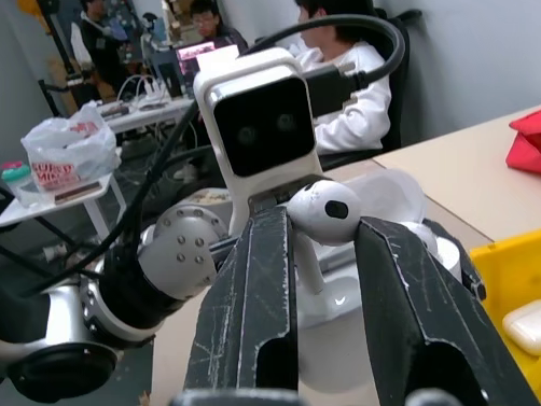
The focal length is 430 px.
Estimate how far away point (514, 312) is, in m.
0.34
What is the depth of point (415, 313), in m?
0.06
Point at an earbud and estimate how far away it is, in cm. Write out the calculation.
Position in the image: (324, 210)
Opposite edges: (314, 239), (333, 182)
Span in the image = √((333 - 314)² + (239 - 182)²) = 60 px
Physical span ≈ 1.5 cm
Depth = focal length × physical span / span in the image = 430 × 1.5 / 60 = 10.8 cm
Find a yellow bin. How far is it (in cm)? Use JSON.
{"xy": [528, 267], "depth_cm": 35.6}
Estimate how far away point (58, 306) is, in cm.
30.8
